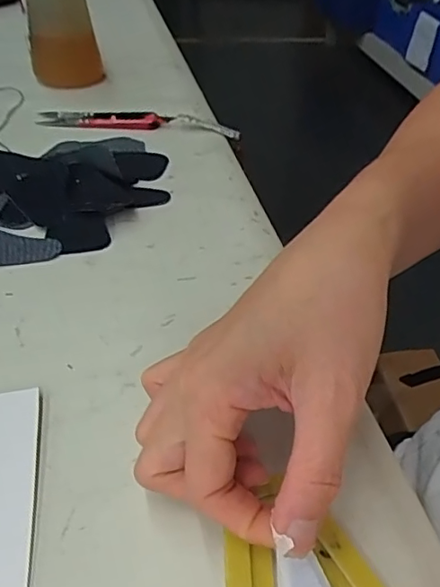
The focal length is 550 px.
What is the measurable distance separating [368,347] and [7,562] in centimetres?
16.5

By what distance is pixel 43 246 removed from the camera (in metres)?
0.38

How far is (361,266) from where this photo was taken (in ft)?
0.69

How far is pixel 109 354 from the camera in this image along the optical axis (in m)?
0.30

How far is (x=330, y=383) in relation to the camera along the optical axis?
0.19 metres

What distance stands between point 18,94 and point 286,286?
17.60 inches

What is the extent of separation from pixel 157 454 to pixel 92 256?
0.18m

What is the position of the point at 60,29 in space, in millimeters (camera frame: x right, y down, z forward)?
(-144, -240, 567)

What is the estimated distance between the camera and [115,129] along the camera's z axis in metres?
0.51

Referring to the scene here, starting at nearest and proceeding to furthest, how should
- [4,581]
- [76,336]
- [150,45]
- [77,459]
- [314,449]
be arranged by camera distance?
[314,449] → [4,581] → [77,459] → [76,336] → [150,45]

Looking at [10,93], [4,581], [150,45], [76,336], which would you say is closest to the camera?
[4,581]

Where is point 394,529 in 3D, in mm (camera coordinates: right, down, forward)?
(75, 100, 220)

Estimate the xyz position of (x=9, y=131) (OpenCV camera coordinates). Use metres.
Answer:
(-0.175, -0.132, 0.507)

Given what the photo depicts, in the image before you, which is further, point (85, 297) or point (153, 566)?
point (85, 297)

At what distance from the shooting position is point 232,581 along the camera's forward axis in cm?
19.9

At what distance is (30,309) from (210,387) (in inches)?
6.81

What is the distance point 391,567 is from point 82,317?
8.29 inches

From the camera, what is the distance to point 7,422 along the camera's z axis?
26.6cm

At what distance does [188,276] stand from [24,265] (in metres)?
0.10

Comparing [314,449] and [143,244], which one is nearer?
[314,449]

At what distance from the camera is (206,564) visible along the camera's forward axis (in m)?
0.21

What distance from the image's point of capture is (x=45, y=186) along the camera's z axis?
0.43 m

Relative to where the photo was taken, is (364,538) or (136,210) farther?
(136,210)
